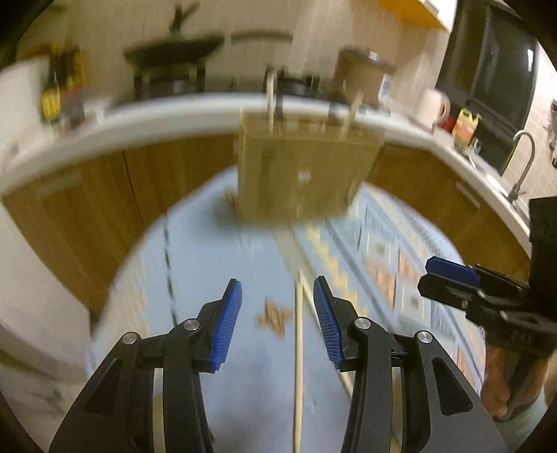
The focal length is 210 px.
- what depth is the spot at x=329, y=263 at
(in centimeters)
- 27.6 centimeters
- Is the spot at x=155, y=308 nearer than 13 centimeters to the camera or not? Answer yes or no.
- no
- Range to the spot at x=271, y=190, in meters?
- 0.259 meters
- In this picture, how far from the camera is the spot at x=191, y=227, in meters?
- 0.279 meters
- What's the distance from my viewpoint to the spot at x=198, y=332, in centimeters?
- 7.2 centimeters
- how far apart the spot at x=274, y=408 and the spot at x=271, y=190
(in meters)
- 0.241 meters
